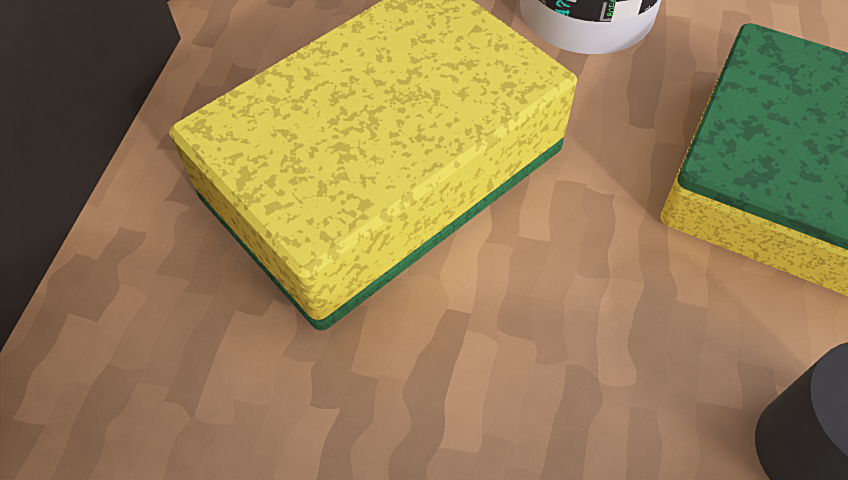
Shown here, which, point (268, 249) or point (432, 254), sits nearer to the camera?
point (268, 249)

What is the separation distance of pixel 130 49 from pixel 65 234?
0.213 feet

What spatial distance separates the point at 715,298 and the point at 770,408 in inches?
1.46

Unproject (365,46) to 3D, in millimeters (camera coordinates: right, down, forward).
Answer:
(-18, -59, 226)

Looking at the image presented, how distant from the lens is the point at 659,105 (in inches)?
10.09

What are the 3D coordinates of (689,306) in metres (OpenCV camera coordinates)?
(0.077, 0.019, 0.215)

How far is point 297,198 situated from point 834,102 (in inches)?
6.31

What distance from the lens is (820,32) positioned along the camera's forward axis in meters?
0.27

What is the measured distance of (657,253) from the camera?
0.23 meters

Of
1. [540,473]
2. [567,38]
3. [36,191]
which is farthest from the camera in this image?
[567,38]

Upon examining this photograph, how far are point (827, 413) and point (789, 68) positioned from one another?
0.376ft

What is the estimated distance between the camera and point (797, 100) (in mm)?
222

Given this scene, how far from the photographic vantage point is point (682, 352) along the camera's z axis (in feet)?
0.68

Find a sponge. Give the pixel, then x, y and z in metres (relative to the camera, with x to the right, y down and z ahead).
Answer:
(374,145), at (-0.014, -0.026, 0.205)

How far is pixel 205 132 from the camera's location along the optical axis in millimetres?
209

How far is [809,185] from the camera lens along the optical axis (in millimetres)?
206

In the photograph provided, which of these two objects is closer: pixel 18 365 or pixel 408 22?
pixel 18 365

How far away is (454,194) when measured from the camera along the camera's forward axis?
0.21 meters
